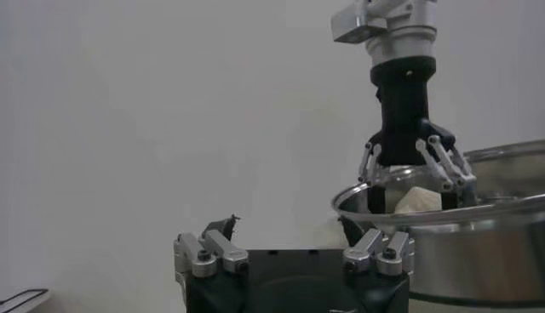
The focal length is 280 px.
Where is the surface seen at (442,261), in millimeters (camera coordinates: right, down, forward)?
(127, 78, 210)

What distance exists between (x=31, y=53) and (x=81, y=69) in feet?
0.344

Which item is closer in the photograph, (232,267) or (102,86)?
(232,267)

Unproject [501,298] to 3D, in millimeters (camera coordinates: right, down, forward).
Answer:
(158, 98, 192)

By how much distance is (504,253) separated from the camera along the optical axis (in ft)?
0.623

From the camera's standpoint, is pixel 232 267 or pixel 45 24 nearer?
pixel 232 267

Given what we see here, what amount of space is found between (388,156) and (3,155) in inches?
29.75

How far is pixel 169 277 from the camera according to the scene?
617 mm

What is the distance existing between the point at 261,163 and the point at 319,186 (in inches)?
5.53

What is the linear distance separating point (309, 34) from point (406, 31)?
37.2 cm

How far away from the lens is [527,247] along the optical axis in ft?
0.606

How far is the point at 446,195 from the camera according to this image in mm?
254

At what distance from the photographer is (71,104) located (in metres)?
0.593

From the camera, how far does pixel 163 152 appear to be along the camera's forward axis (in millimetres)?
607

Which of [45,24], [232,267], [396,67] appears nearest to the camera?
[232,267]

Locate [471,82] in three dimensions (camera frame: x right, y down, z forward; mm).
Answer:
(449, -170, 631)

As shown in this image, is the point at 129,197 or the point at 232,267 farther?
the point at 129,197

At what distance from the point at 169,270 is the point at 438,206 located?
547 millimetres

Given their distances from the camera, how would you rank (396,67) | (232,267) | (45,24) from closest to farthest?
(232,267) → (396,67) → (45,24)

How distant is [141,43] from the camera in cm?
59.5

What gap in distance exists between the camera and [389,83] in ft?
0.970

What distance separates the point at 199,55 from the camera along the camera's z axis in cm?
60.2

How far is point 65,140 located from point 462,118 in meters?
0.879
